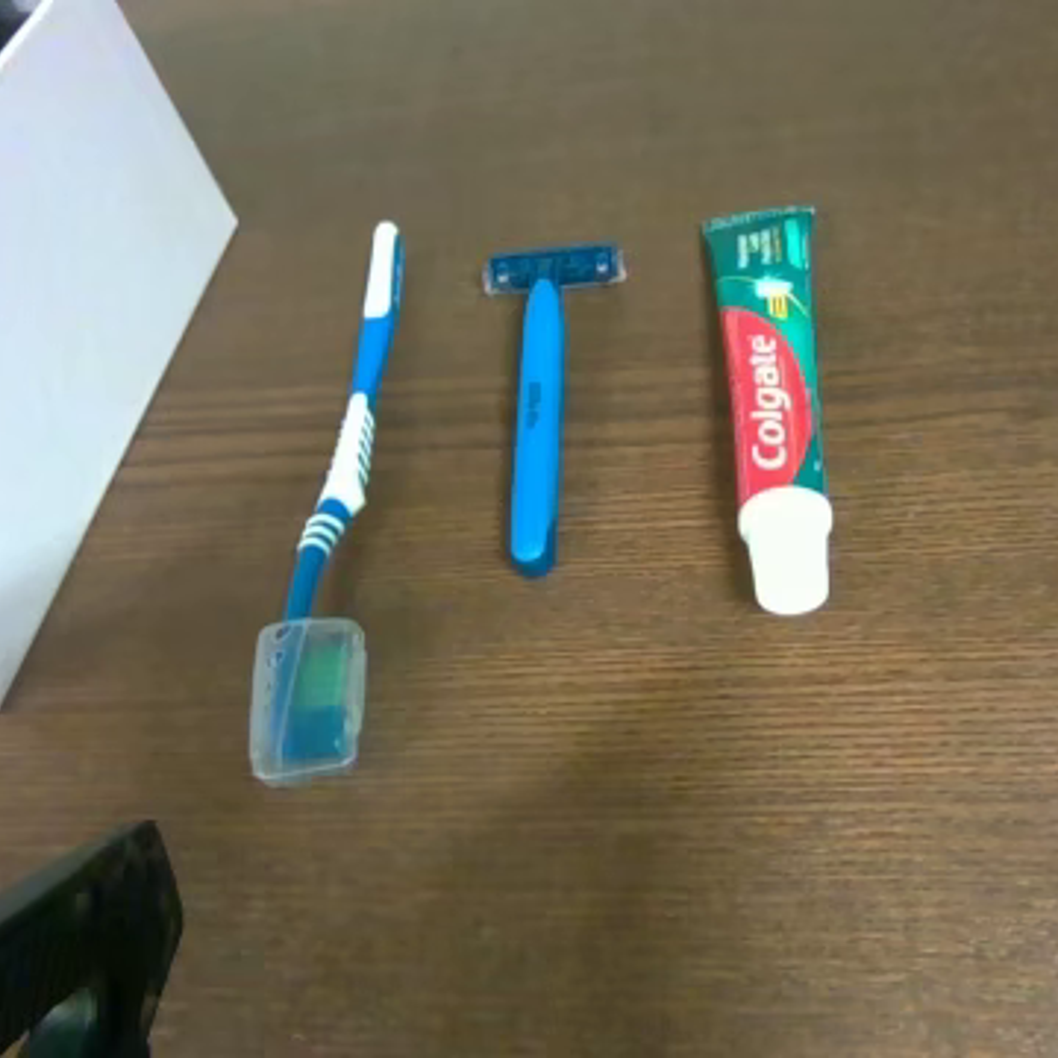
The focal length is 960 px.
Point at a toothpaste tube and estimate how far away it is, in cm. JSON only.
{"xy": [753, 245], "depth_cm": 28.2}
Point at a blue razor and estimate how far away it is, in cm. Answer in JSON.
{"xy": [533, 274], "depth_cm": 29.9}
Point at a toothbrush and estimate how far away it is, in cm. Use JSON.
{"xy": [342, 495], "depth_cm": 24.9}
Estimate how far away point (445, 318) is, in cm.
30.0
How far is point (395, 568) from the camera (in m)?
0.247
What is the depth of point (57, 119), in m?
0.252
